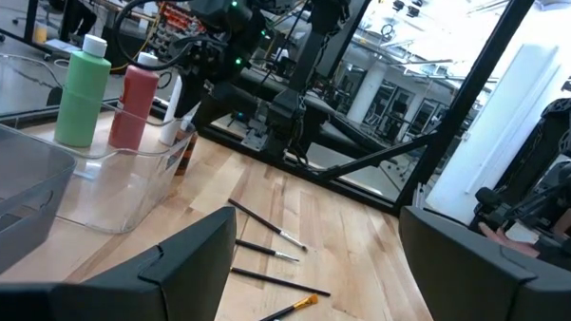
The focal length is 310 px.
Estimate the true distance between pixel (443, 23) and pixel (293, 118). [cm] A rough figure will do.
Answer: 434 cm
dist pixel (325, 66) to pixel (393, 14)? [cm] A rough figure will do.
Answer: 389 cm
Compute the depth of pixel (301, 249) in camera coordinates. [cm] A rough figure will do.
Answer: 46 cm
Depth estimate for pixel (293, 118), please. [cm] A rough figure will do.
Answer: 70 cm
